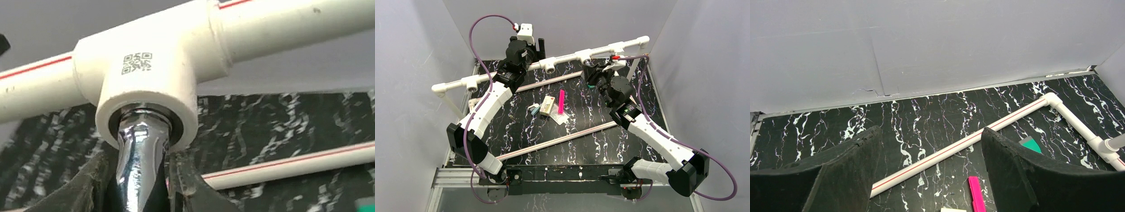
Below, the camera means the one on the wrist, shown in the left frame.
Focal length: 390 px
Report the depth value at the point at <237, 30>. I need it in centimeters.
15.0 centimeters
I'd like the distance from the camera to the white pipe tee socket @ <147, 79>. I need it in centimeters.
13.7 centimeters
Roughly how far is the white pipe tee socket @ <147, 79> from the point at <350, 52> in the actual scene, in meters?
0.530 meters
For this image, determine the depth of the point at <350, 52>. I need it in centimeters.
59.7 centimeters
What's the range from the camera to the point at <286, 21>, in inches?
5.8 inches
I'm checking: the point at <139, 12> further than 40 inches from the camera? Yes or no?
no
